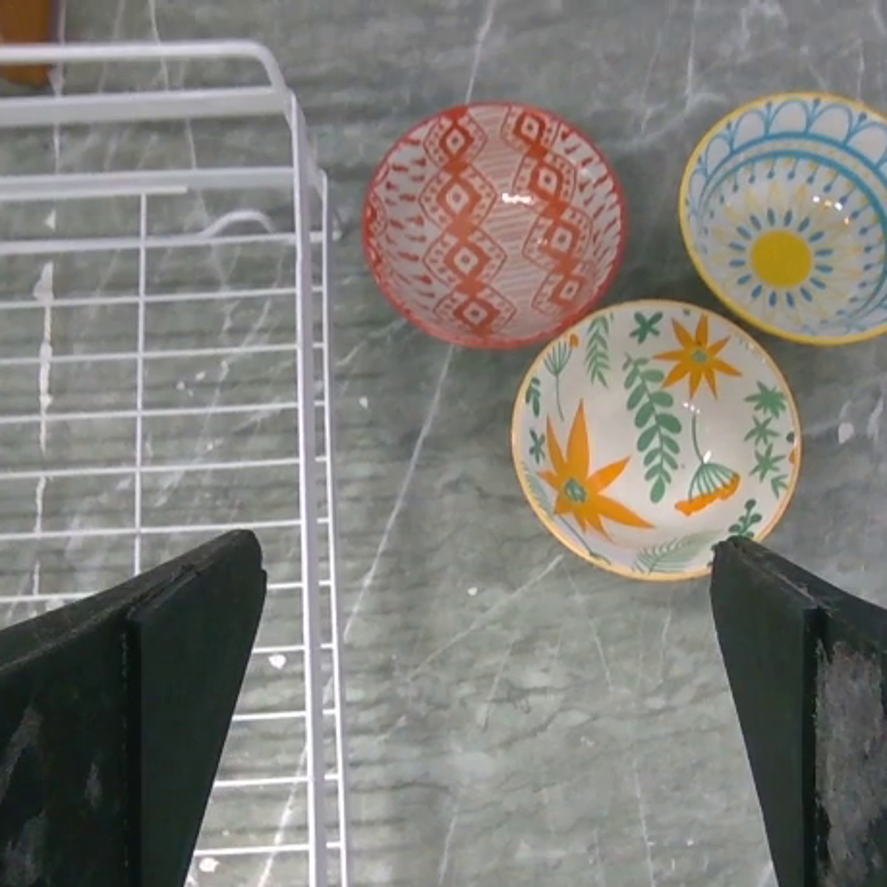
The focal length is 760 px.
Q: Moving the cream flowered bowl near (658, 429) which way, left or right, would make it less off-centre in the picture?
A: Left
Q: In a left-right mirrored copy of this photo, which side shows the cream flowered bowl near (658, 429), right or left?
A: Left
Q: Turning the image 90 degrees clockwise, in which half would the floral bowl near (816, 217) land, bottom or top?
A: Bottom
